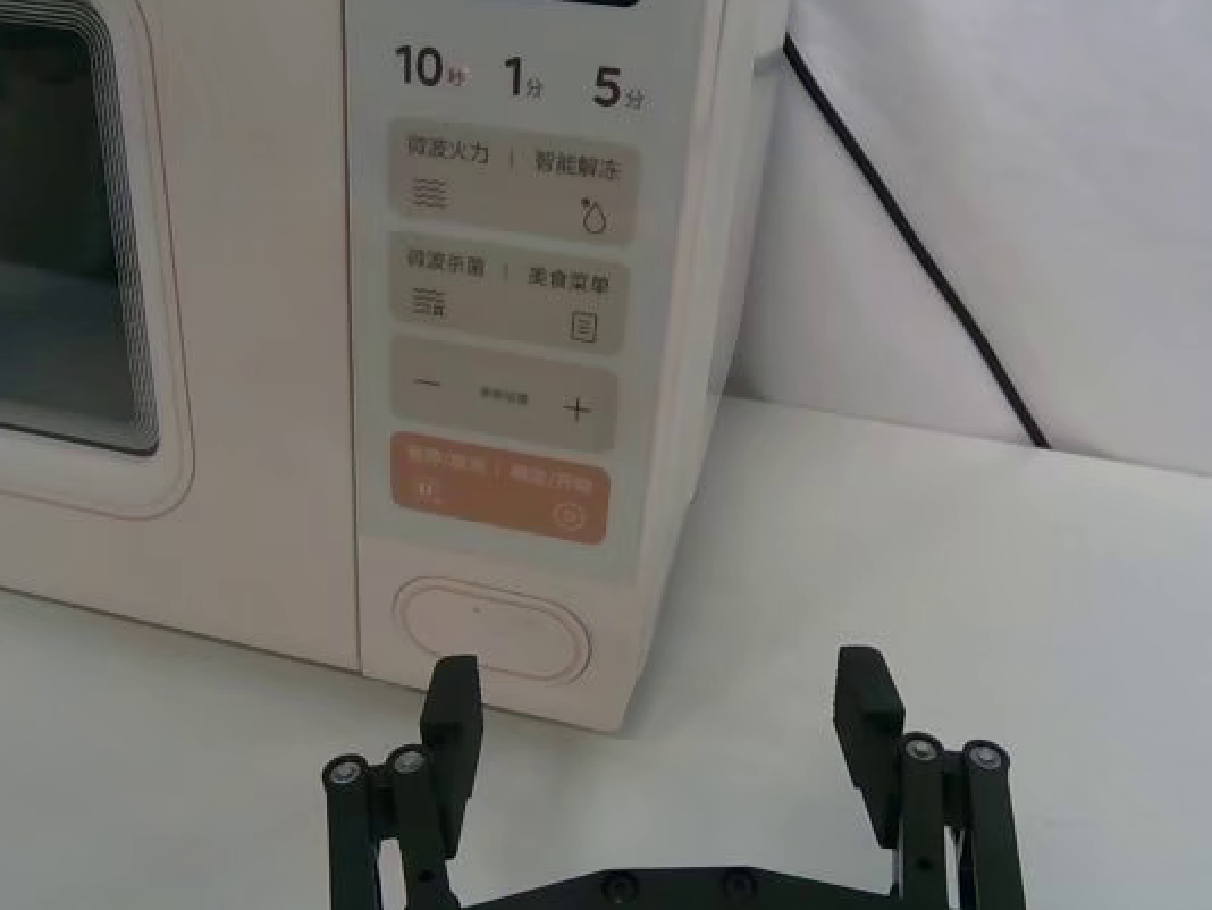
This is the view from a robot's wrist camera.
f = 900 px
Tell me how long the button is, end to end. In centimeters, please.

5.6 cm.

